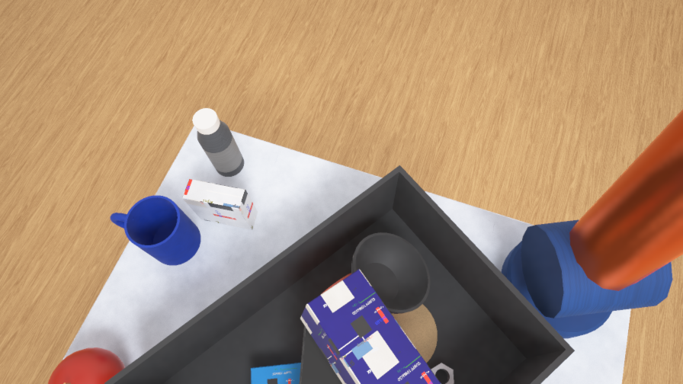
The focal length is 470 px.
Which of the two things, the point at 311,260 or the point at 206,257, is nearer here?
the point at 311,260

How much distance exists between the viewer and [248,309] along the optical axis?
0.564 meters

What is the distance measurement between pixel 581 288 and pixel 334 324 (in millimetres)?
241

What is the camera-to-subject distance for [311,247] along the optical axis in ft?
1.764

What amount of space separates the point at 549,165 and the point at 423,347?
1.314 meters

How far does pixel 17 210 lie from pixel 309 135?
1.076m

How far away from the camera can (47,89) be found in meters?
1.880

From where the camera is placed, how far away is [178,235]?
0.568 metres

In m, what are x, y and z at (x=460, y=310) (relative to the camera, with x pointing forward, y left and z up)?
(0.588, -0.150, -0.149)

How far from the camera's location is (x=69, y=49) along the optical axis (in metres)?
1.959

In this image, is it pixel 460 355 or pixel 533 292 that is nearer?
pixel 533 292

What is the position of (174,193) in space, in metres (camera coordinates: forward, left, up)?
(0.668, 0.239, -0.003)

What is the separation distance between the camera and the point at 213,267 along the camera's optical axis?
24.53 inches

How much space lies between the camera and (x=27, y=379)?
4.729 feet

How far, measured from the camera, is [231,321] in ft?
1.814

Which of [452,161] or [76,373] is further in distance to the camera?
[452,161]

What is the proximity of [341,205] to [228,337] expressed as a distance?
0.742 feet
